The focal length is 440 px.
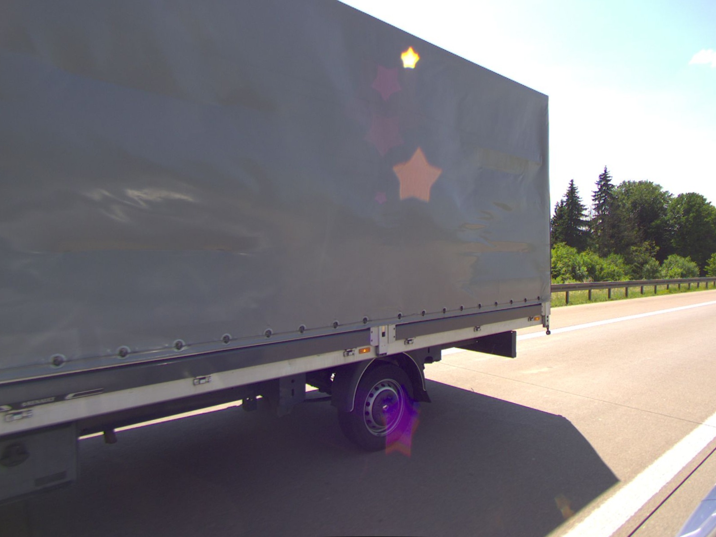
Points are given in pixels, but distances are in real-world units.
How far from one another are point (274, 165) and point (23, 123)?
1201 mm

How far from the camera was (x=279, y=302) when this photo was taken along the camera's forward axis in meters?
2.72

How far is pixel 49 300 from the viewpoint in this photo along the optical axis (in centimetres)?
216

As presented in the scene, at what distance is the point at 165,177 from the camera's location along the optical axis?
89.9 inches

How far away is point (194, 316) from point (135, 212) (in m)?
0.59

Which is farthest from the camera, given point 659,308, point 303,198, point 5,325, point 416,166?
point 659,308

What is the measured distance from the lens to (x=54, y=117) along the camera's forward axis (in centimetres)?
226

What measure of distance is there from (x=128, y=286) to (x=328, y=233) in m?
1.19

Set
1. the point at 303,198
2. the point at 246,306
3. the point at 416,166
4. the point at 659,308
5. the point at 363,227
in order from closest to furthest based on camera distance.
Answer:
the point at 246,306, the point at 303,198, the point at 363,227, the point at 416,166, the point at 659,308

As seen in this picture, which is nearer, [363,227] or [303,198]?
[303,198]

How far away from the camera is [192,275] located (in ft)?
7.72

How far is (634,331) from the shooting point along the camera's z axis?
9.55 meters

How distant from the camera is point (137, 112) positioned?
2320 millimetres

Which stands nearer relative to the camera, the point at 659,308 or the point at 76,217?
the point at 76,217

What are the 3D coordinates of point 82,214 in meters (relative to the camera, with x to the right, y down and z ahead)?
(-1.38, -0.26, 2.27)

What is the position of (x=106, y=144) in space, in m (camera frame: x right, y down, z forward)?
(-1.30, -0.62, 2.35)

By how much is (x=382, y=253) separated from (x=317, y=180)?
0.73m

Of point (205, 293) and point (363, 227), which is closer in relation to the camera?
point (205, 293)

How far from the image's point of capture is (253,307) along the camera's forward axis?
8.53 ft

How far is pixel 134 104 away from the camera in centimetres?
233

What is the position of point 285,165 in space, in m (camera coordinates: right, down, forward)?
(-0.43, -0.59, 2.66)

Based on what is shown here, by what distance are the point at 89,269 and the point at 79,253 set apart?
0.29 ft

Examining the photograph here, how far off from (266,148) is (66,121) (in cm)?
99
